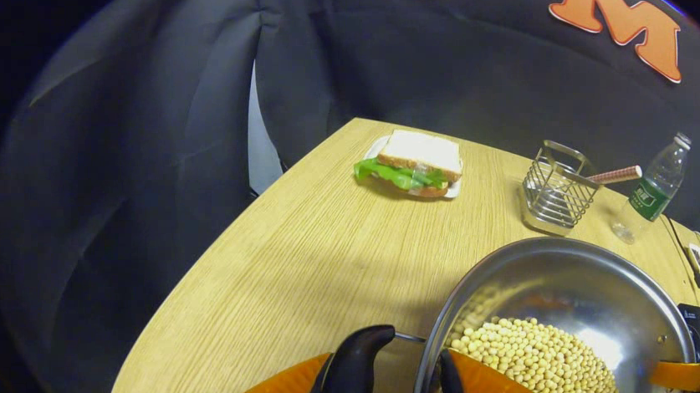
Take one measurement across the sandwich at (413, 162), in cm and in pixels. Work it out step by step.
Actual span ≈ 10.3 cm
Opposite edges: (378, 153), (460, 175)
Apparent span = √((460 − 378)² + (175 − 153)²) = 85 px
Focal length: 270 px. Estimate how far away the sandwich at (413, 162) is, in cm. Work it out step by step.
Distance = focal length × actual span ÷ apparent span = 270 × 10.3 ÷ 85 = 32.7 cm
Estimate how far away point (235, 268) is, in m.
0.23
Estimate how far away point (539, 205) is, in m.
0.30
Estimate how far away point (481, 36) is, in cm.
35.7
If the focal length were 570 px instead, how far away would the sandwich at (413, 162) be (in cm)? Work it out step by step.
Distance = focal length × actual span ÷ apparent span = 570 × 10.3 ÷ 85 = 69.1 cm
